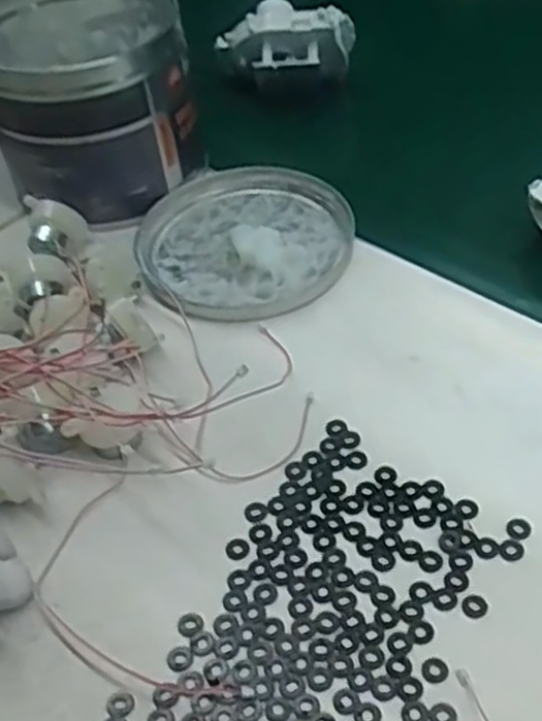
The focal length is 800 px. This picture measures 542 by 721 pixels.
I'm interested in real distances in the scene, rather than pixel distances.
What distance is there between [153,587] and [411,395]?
161 mm

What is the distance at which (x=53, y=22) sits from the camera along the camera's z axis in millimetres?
565

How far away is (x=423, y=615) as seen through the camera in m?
0.32

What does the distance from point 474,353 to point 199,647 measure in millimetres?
214

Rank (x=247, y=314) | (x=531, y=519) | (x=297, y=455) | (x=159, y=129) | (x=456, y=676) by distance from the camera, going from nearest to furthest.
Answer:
(x=456, y=676)
(x=531, y=519)
(x=297, y=455)
(x=247, y=314)
(x=159, y=129)

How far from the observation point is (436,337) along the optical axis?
1.428ft

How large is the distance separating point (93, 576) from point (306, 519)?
0.322 ft

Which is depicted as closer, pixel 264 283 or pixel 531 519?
pixel 531 519

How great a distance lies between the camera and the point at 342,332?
440mm

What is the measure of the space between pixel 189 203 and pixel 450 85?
1011 millimetres

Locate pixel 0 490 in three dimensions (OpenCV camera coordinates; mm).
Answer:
(-125, 61, 375)

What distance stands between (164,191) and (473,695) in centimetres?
36.0

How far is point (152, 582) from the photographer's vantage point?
0.35 m

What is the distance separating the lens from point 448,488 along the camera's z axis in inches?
14.42

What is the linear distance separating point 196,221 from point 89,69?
10.6 centimetres

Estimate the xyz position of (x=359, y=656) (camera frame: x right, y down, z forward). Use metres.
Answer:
(0.036, 0.120, 0.312)

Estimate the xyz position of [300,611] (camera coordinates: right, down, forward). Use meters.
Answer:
(0.013, 0.106, 0.329)

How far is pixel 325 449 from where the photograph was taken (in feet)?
1.28

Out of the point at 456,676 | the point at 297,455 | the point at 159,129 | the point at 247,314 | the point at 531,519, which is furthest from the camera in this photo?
the point at 159,129

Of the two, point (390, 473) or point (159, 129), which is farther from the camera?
point (159, 129)

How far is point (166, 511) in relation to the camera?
0.37 meters

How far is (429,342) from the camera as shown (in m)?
0.43
